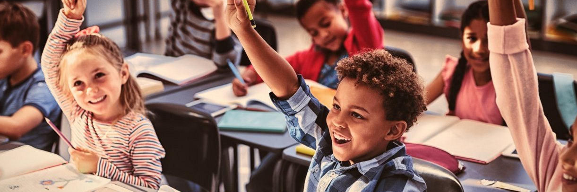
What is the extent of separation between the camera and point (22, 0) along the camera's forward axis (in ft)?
13.1

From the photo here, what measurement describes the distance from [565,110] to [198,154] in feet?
3.53

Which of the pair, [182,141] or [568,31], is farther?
[568,31]

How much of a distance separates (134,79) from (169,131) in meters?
0.24

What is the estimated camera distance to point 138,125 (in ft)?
6.02

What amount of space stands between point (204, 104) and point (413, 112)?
3.89 feet

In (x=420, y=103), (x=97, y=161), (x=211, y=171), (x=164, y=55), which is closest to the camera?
(x=420, y=103)

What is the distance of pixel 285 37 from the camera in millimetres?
5790

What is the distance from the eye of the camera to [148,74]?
2705 mm

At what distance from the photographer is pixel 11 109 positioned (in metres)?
2.22

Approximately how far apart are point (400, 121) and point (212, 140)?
0.75 m

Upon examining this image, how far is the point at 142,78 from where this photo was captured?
8.75 feet

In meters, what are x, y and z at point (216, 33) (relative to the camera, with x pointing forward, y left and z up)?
(2.85, 0.28, 0.24)

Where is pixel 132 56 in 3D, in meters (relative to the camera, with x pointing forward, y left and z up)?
(2.85, 0.61, 0.16)

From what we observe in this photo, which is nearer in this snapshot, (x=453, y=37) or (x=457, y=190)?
(x=457, y=190)

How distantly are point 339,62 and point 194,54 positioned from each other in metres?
1.64

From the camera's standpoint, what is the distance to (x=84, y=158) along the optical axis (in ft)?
5.55

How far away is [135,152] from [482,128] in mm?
1025

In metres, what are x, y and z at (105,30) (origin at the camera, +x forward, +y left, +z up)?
(5.55, 1.39, 0.50)

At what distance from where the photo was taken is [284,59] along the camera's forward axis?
140 cm

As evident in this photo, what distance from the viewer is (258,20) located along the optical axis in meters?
3.01

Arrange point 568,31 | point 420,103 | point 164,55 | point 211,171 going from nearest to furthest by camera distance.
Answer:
point 420,103
point 211,171
point 164,55
point 568,31

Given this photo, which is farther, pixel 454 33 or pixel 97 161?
pixel 454 33
